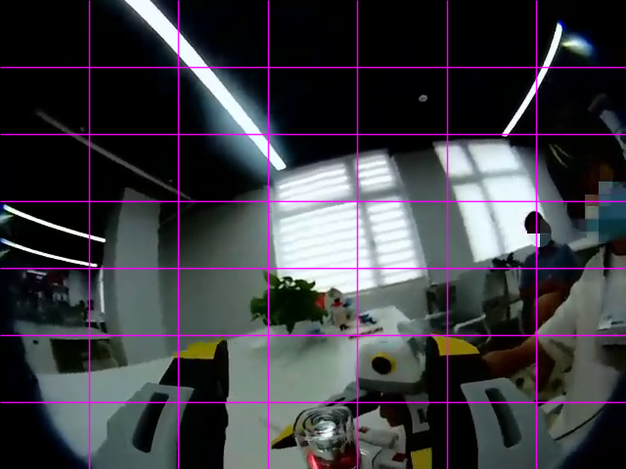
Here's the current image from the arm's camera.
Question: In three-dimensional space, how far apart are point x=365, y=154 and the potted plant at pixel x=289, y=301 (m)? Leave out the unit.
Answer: 2.36

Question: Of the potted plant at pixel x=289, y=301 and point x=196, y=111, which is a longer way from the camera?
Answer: point x=196, y=111

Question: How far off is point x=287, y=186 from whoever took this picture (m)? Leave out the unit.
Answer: 2.76

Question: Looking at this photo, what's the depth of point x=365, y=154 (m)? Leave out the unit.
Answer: 2.58

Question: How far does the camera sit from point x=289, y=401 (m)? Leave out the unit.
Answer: 0.37

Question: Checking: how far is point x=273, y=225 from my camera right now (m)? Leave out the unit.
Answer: 2.62

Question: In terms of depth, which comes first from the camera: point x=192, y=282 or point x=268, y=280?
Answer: point x=268, y=280

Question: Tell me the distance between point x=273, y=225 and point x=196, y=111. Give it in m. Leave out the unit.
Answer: 1.75

